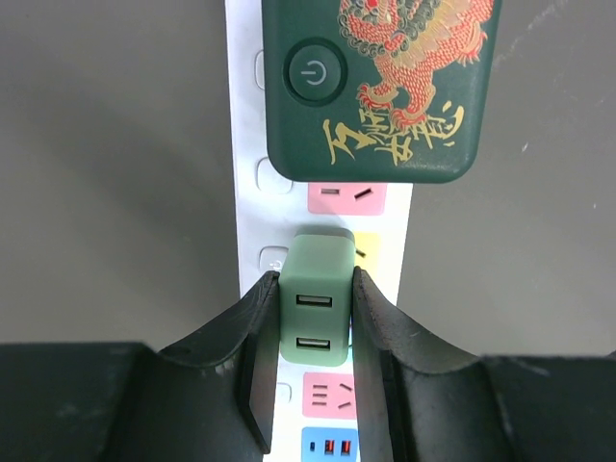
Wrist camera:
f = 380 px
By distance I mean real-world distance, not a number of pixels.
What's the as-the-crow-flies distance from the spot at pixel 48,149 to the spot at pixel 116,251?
2.4 in or so.
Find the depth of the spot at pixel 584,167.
Estimated at 7.2 in.
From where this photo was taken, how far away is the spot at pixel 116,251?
Maybe 8.2 in.
